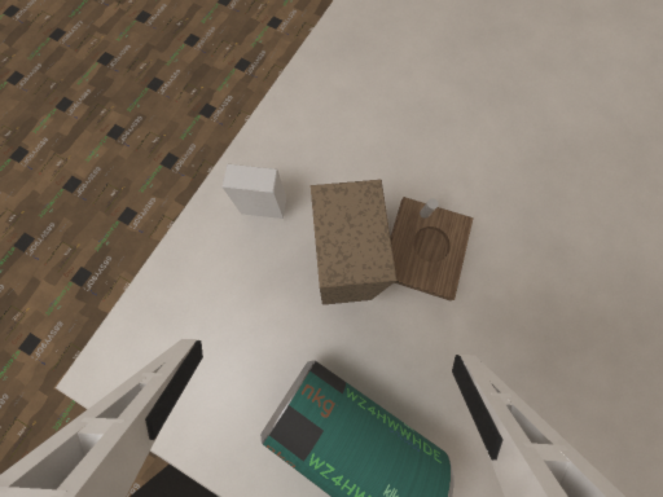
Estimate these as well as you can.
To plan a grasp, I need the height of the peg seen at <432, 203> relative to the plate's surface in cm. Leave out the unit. 2.4
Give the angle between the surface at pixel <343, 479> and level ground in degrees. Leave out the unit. 23
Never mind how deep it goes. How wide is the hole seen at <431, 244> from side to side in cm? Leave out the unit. 3.4
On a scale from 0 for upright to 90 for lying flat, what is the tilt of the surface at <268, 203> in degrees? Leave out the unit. 0
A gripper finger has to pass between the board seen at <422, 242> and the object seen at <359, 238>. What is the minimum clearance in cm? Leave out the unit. 0.9
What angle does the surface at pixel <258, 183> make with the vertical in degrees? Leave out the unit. 88
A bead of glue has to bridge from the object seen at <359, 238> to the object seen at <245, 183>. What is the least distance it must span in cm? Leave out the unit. 3.6
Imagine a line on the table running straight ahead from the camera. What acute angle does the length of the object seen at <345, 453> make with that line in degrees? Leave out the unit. 59
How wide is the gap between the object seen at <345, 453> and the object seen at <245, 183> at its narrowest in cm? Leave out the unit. 13.0
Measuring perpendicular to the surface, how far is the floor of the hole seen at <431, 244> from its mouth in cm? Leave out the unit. 0.7
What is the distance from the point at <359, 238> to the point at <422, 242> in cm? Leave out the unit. 13.1
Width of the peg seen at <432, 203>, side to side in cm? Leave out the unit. 1.0
